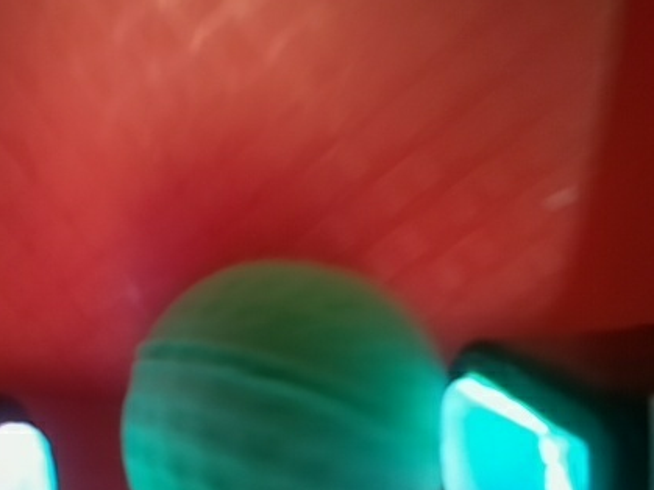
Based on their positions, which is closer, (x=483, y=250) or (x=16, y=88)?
(x=16, y=88)

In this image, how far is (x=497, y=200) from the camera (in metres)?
0.085

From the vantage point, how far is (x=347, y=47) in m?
0.076

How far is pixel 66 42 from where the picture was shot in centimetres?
6.6

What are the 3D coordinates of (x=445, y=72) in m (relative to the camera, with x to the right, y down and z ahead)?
(0.018, -0.026, 0.080)

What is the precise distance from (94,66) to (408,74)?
4.6 cm

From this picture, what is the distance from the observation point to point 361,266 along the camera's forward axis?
0.082 metres

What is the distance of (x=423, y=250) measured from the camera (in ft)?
0.275

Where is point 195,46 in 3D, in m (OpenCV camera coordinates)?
(-0.018, -0.028, 0.071)

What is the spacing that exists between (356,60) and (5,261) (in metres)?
0.060

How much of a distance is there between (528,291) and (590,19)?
44 mm

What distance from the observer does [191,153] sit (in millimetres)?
73

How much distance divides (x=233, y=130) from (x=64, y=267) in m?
0.032

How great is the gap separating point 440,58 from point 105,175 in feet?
0.172

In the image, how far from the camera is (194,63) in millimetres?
71

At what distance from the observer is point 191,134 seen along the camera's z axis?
2.86 inches

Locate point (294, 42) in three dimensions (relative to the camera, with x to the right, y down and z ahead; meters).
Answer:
(-0.004, -0.029, 0.074)

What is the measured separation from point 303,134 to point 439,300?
35mm

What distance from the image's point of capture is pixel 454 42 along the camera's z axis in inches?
3.11
